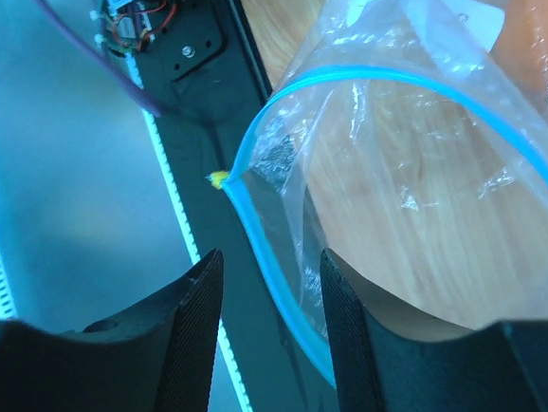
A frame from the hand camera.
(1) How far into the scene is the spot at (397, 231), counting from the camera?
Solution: approx. 278 millimetres
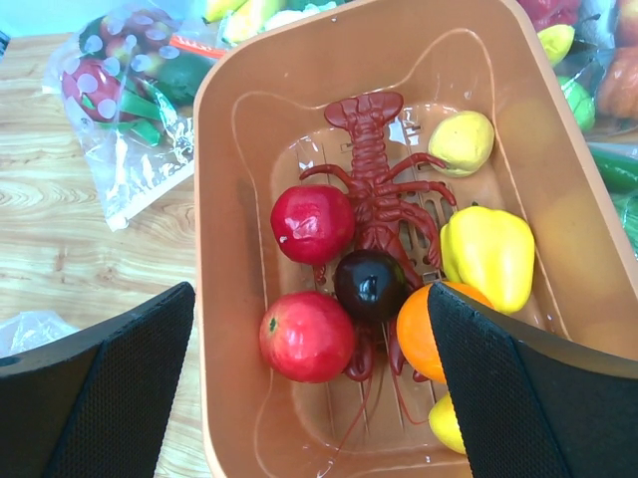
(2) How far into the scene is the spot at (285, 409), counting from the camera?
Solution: approx. 344 millimetres
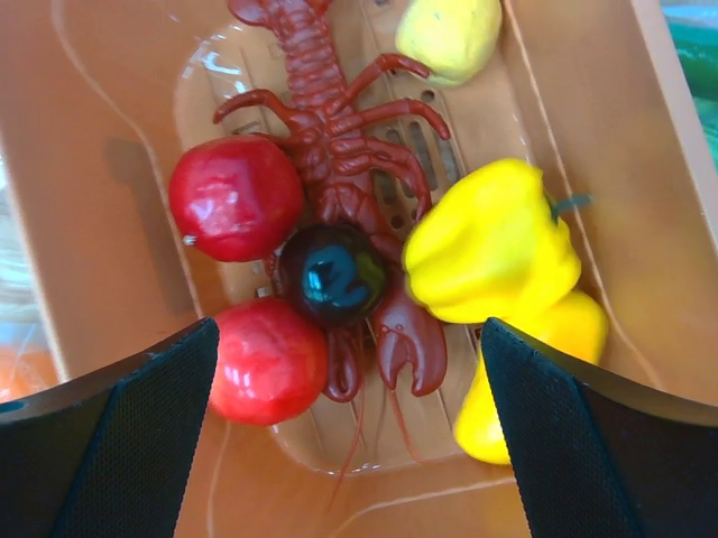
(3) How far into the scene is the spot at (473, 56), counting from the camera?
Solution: approx. 251 millimetres
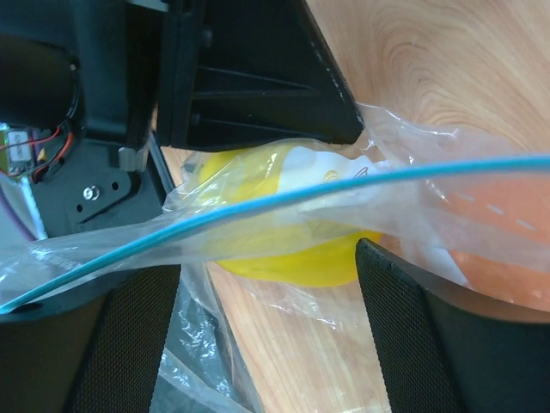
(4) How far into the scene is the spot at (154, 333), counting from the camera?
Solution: approx. 118 millimetres
